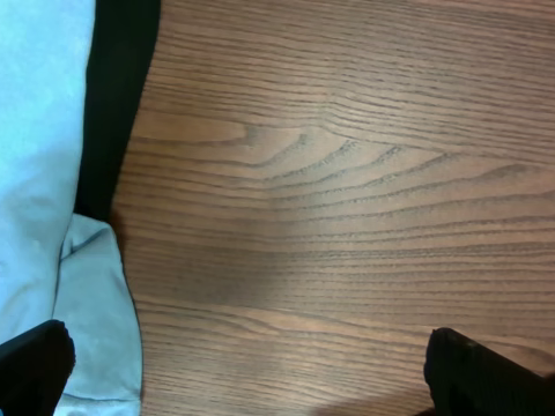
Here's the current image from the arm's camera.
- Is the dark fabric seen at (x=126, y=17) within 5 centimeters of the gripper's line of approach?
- No.
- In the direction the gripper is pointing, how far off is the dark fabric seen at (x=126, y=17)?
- Something like 17.5 centimeters.
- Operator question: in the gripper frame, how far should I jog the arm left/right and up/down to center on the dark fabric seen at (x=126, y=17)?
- It's 7.2 centimeters to the left and 7.7 centimeters up in the gripper's frame.
